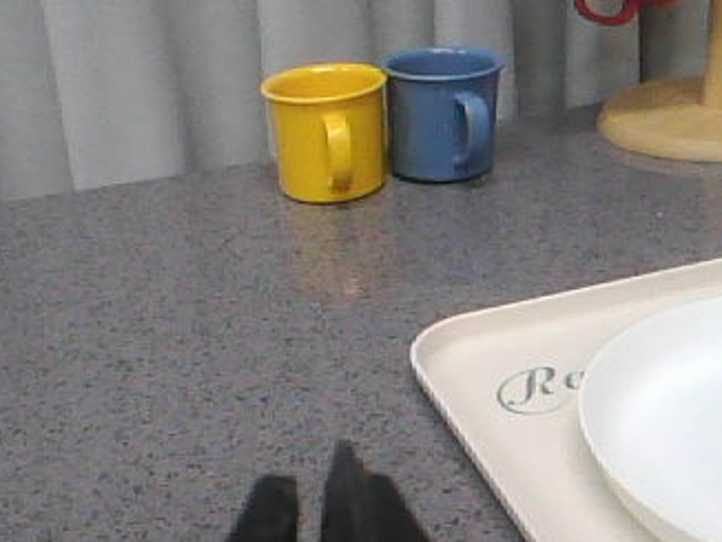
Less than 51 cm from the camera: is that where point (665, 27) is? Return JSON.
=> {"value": false}
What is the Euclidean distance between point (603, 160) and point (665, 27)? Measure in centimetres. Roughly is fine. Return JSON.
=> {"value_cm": 16}
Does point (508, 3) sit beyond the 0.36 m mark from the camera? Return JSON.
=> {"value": true}
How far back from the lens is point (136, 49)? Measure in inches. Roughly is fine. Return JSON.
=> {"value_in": 27}
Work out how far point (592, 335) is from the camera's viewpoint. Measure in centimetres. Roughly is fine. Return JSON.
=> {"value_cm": 48}
